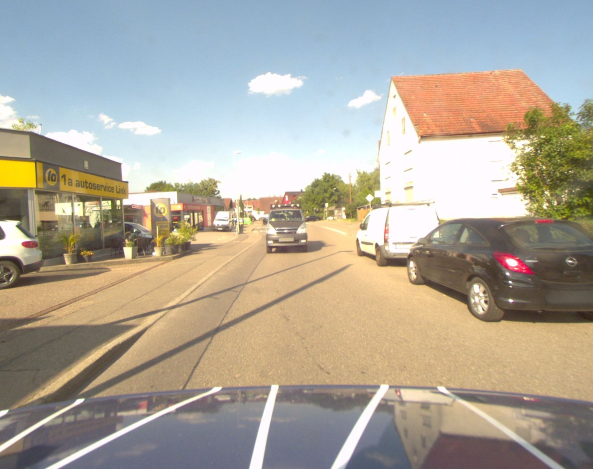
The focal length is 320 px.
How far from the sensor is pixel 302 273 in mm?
9331

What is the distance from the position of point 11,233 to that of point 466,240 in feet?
32.0

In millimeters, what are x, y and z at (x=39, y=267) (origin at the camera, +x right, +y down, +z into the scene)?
(-6608, 850, 7858)

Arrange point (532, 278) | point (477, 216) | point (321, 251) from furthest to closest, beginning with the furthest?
point (477, 216) → point (321, 251) → point (532, 278)

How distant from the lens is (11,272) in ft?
23.6

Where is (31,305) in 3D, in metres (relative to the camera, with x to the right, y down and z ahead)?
(-5.49, 1.45, 6.36)

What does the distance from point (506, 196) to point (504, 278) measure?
62.2 ft

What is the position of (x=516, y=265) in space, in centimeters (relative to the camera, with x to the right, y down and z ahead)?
(271, 38, 428)

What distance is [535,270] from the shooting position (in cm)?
428

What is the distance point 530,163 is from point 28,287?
45.0ft

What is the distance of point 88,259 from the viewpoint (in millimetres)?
11995

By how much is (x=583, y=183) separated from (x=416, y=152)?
55.5 ft

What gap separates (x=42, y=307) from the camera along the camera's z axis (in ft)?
20.2

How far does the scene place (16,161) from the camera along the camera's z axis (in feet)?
29.2

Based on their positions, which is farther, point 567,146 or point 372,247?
point 372,247

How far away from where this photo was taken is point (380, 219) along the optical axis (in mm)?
9942

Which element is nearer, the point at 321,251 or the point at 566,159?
the point at 566,159

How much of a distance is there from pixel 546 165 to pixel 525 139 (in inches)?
88.3

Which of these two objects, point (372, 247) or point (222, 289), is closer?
point (222, 289)

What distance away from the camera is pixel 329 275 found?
885 cm

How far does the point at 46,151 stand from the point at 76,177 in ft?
4.35

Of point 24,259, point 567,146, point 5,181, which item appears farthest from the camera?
point 5,181

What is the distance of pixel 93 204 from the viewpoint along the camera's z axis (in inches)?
591
